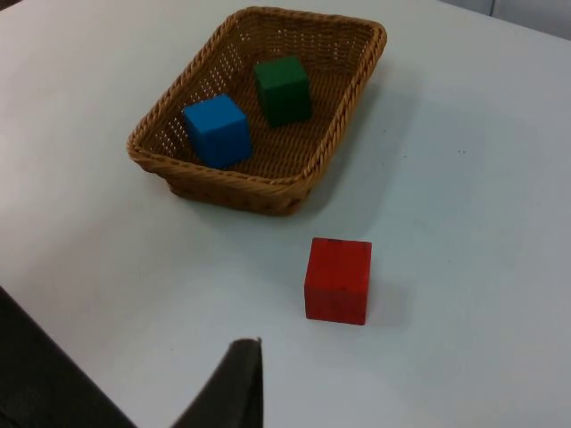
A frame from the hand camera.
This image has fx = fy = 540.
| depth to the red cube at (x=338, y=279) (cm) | 42.1 |
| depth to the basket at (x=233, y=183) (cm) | 47.6 |
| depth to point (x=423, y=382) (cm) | 41.2 |
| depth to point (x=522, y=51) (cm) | 68.6 |
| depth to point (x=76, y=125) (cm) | 65.6 |
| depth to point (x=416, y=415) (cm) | 39.7 |
